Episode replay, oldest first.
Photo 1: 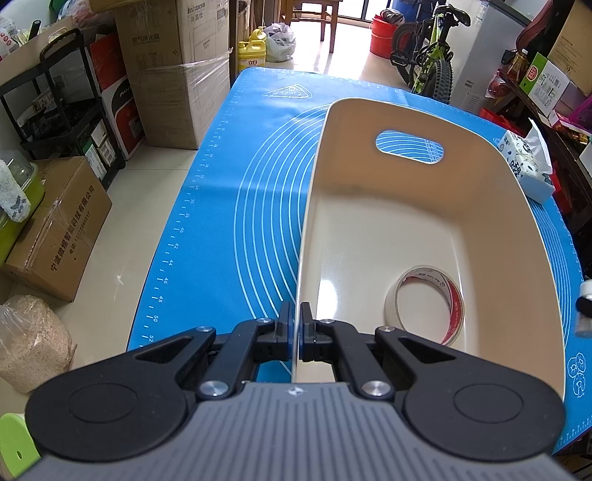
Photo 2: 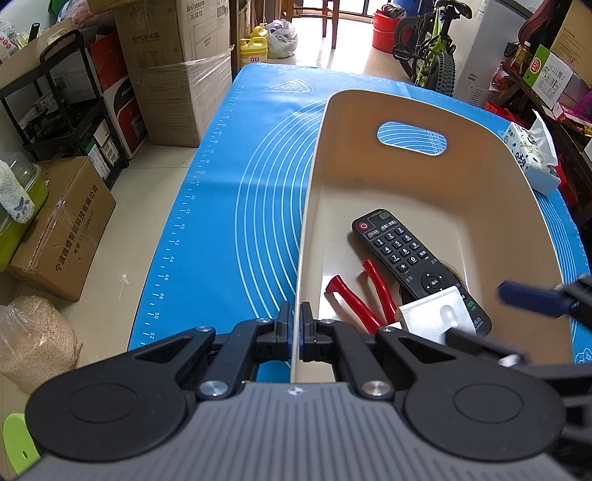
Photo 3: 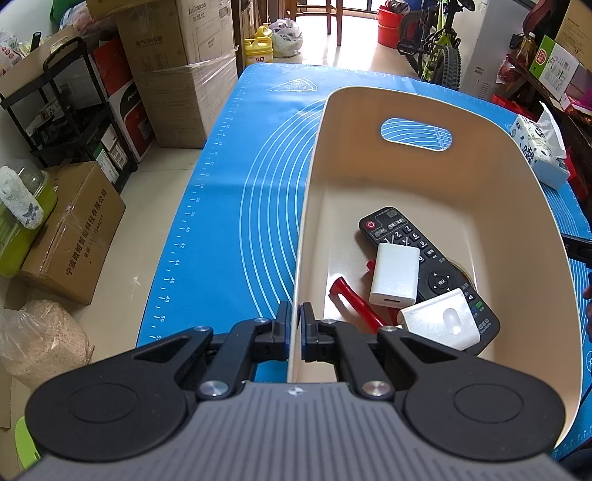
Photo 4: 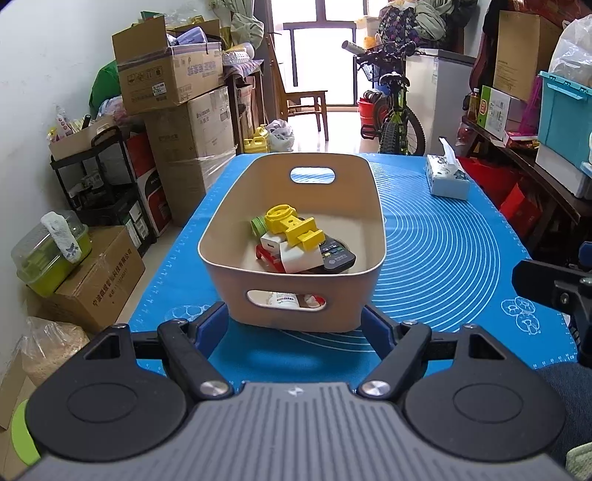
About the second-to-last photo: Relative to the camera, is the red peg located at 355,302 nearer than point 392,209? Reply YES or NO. YES
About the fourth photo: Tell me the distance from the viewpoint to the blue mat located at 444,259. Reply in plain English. 0.408 metres from the camera.
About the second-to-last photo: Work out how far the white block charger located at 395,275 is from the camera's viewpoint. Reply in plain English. That's 0.199 metres.
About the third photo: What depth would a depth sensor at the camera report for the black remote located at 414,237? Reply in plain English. Somewhere near 0.243 metres.
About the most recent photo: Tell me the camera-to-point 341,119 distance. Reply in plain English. 2.764 metres.
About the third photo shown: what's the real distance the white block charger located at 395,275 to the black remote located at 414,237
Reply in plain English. Around 0.064 metres, point to point.
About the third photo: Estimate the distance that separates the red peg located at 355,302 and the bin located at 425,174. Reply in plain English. I get 0.172 metres.
